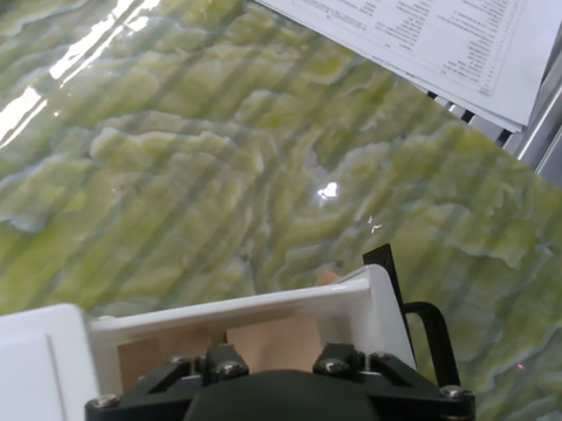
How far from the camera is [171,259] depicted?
1.440ft

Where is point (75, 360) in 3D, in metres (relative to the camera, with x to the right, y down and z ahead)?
(-0.086, 0.063, 0.224)

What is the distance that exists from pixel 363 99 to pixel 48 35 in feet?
0.95

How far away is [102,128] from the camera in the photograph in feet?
1.51

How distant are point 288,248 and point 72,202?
7.22 inches

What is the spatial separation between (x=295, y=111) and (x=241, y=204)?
0.10m

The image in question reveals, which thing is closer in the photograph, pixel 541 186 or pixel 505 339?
pixel 505 339

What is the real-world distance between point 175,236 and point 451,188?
252 mm

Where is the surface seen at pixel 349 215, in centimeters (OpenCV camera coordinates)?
(6.1, 0.5, 46.7)

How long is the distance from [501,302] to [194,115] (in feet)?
1.04

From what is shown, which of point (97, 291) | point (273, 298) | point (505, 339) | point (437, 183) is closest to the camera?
point (273, 298)

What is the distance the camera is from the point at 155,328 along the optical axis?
25.4 cm

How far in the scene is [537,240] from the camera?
1.580ft

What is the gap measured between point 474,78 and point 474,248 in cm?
17.1

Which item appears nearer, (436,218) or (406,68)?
(436,218)

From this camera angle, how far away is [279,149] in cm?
47.5

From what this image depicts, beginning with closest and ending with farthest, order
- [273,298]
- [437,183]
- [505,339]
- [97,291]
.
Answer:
[273,298] → [97,291] → [505,339] → [437,183]

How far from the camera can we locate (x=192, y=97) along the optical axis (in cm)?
47.8

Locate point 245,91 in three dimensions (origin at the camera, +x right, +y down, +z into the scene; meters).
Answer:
(-0.033, -0.109, 0.485)

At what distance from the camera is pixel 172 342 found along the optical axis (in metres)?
0.28

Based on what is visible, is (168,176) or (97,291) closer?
(97,291)

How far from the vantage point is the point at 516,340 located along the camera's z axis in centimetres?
45.5

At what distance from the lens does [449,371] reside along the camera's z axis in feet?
0.94
